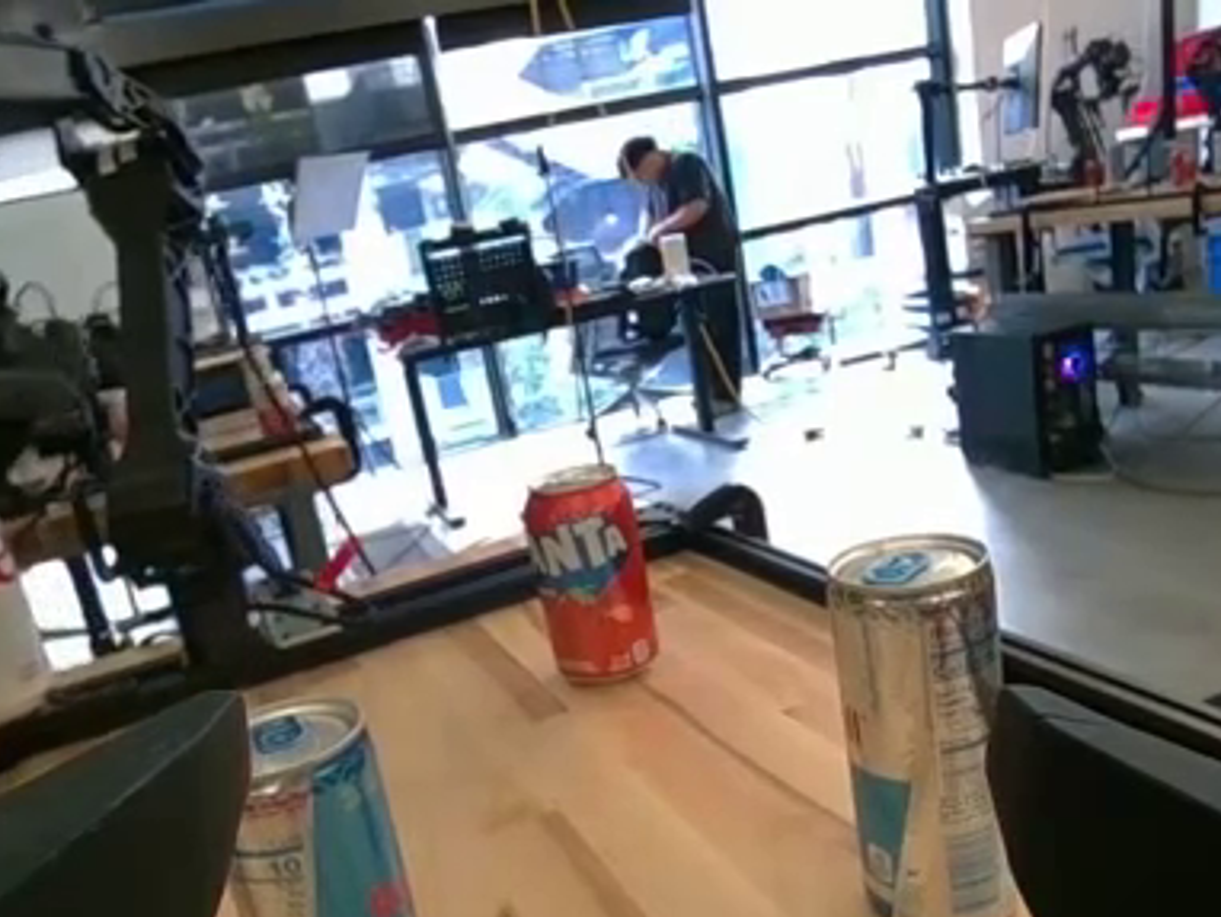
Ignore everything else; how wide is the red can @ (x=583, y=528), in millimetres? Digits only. 62
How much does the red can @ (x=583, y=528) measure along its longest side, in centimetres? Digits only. 12.6
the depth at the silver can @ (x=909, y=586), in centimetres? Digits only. 32.6
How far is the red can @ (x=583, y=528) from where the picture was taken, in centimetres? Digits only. 59.7
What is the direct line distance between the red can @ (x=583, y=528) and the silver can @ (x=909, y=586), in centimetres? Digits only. 28.8
